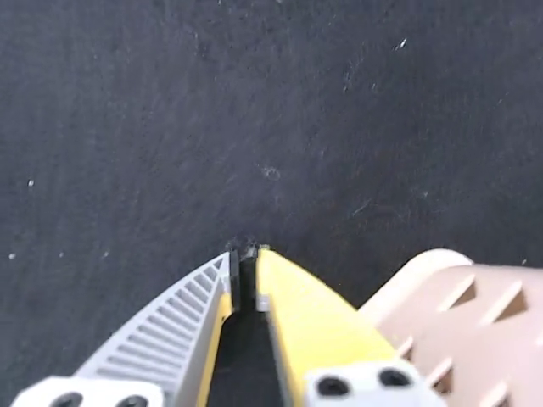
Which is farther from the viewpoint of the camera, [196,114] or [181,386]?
[196,114]

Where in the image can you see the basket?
[458, 314]

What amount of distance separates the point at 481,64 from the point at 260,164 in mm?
89

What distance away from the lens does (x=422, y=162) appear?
0.442 feet

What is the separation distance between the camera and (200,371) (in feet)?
0.294

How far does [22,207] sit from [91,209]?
19mm

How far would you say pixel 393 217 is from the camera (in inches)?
5.22

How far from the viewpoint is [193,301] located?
10.1cm

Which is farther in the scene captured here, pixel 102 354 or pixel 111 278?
pixel 111 278

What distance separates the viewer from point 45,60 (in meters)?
0.115

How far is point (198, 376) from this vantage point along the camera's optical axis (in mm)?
88

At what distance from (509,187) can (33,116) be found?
6.31 inches

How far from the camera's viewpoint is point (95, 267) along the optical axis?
11.7 centimetres

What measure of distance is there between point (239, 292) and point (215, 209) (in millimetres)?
27

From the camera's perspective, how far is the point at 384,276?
132 millimetres

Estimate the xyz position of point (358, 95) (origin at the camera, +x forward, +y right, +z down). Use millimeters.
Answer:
(131, 33, -35)

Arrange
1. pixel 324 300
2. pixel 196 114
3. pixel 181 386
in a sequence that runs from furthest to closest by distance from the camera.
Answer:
1. pixel 196 114
2. pixel 324 300
3. pixel 181 386

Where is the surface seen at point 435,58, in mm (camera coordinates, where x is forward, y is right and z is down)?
(136, 61, -49)
